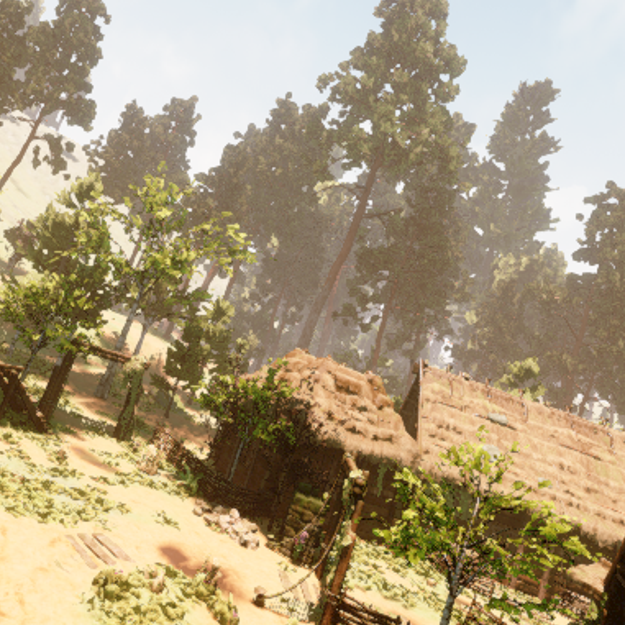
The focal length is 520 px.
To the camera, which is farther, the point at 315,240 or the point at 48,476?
the point at 315,240

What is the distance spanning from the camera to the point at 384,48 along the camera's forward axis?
60.2 m

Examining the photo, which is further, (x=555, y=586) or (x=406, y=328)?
(x=406, y=328)

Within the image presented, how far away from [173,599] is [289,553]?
6.79m

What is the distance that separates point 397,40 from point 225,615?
64089 mm

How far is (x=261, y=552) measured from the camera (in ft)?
57.3

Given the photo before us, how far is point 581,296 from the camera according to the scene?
6810 cm

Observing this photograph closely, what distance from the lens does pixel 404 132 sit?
2211 inches

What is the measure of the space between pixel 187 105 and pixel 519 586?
2442 inches

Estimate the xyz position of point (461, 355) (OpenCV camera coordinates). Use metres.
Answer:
(17.84, 4.63, 69.67)

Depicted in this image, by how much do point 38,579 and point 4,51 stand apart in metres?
50.4

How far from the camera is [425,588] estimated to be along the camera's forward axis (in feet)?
66.0

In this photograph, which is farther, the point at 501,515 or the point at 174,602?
the point at 501,515

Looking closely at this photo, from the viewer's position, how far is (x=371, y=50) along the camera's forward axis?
201 ft

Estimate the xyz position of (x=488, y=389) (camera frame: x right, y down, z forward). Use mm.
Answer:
(8724, 3661, 29372)

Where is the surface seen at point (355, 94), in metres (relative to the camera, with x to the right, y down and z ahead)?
(4.75, -25.26, 58.64)

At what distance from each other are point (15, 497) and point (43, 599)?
13.4 ft

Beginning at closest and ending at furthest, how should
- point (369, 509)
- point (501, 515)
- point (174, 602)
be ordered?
point (174, 602) → point (369, 509) → point (501, 515)

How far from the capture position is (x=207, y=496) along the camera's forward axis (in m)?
20.2

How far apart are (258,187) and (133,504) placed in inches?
2291

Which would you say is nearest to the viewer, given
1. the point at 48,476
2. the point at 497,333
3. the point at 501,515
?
the point at 48,476

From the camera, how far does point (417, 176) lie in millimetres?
67753

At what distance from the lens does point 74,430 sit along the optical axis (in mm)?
21994
